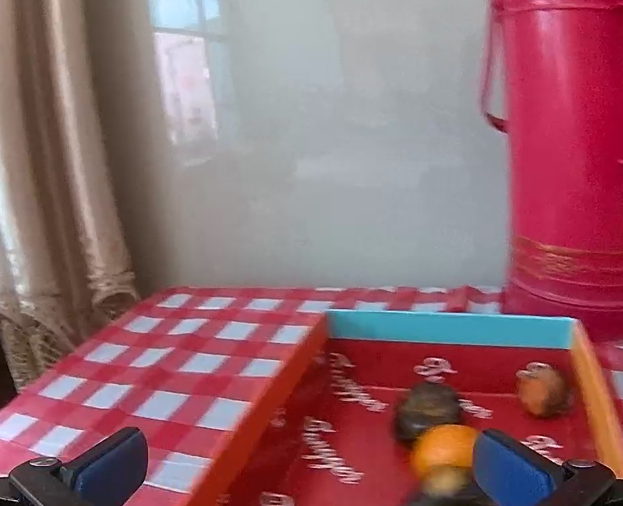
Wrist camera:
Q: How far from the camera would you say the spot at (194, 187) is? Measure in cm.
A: 60.6 centimetres
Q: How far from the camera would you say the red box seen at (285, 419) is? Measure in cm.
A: 26.0 centimetres
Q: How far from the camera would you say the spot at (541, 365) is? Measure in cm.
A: 28.5 centimetres
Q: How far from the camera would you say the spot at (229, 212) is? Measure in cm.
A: 60.0 centimetres
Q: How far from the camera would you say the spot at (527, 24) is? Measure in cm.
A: 32.4 centimetres
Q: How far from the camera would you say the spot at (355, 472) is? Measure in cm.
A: 25.2 centimetres
